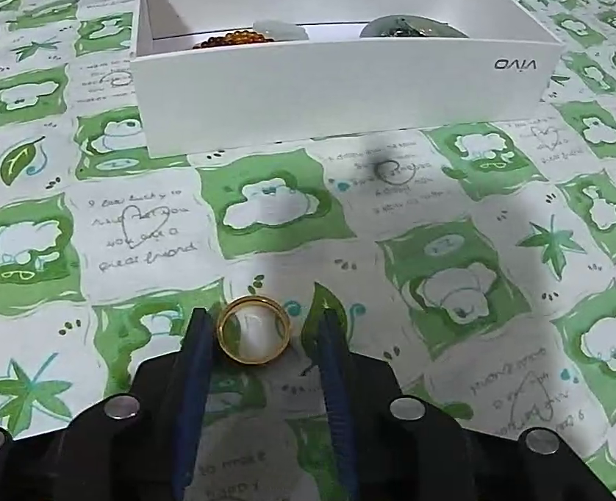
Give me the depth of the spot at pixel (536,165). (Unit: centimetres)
Approximately 18.4 centimetres.

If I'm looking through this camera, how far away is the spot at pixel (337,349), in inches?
Maybe 4.1 inches.

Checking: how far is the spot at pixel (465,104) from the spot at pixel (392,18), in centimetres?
That's roughly 8.0 centimetres.

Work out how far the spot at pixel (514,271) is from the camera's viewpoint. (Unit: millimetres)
151 millimetres from the camera.

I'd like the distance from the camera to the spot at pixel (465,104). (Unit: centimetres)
Depth: 18.4 centimetres.

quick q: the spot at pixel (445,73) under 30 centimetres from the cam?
Yes.

